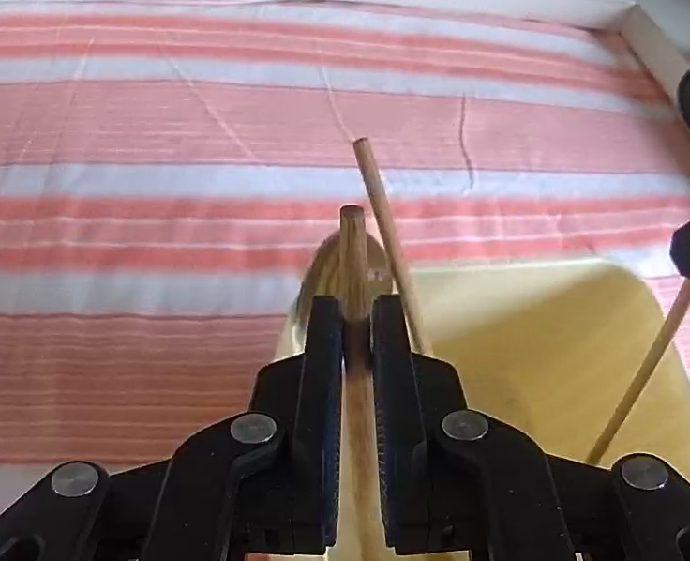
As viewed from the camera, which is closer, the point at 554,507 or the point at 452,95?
the point at 554,507

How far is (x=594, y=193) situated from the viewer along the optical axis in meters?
0.432

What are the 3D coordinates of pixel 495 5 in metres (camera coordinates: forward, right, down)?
(0.526, 0.155, -0.275)

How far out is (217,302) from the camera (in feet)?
1.028

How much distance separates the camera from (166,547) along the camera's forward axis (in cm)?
6.3

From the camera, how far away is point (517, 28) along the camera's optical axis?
539 millimetres

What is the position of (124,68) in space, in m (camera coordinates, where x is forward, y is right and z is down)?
(0.383, -0.164, -0.150)

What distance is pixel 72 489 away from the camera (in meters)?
0.070

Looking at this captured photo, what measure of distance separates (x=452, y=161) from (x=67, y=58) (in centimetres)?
30.0

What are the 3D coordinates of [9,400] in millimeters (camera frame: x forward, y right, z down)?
(252, -165, 67)

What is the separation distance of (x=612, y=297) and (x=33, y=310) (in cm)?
28.5

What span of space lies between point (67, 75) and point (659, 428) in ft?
1.381

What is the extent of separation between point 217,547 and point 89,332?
25.0cm

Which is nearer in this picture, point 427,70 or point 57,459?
point 57,459

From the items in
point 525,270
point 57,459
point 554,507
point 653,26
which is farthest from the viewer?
point 653,26

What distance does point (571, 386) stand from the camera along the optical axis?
0.833 ft

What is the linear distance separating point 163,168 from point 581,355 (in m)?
0.265

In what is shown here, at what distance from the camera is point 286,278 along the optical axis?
33.2 centimetres

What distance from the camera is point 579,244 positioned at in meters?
0.397

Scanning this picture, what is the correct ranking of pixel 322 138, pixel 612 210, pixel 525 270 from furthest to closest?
pixel 612 210, pixel 322 138, pixel 525 270

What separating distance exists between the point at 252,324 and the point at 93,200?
123 mm

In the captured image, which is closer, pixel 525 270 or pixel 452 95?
pixel 525 270

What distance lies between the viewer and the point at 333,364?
9.8 centimetres
